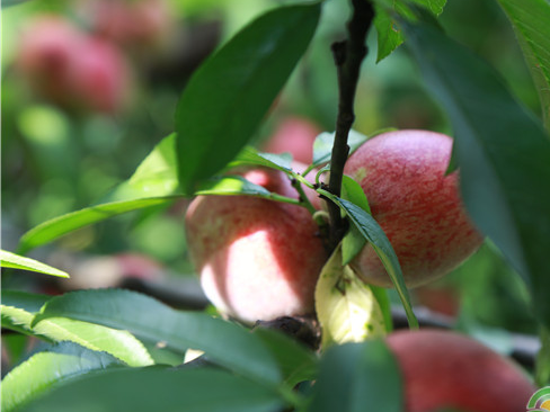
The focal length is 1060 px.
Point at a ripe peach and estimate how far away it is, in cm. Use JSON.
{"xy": [413, 205], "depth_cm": 44.8}
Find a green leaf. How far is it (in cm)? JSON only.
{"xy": [505, 168], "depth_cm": 32.7}
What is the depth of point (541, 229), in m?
0.32
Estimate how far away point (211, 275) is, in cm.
50.5
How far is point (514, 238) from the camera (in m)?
0.32
